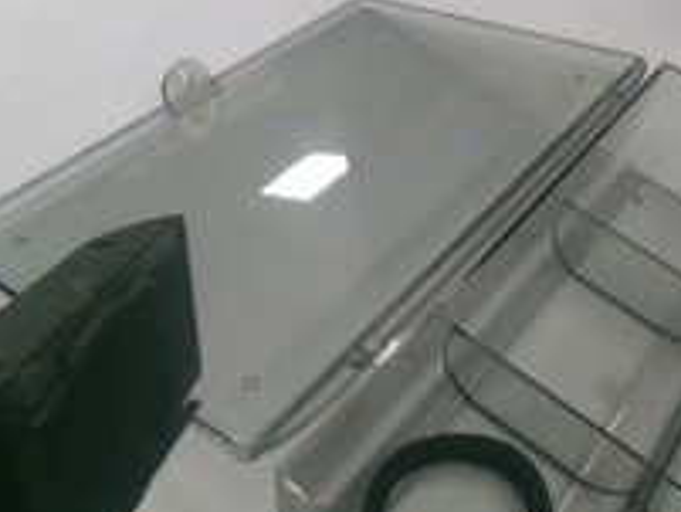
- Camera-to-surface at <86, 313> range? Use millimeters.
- 74 millimeters
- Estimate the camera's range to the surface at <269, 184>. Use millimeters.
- 238 millimeters
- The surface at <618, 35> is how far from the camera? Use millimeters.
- 310 millimeters
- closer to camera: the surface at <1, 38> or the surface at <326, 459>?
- The surface at <326, 459>
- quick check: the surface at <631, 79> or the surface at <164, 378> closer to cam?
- The surface at <164, 378>
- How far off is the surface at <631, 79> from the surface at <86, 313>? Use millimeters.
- 196 millimeters
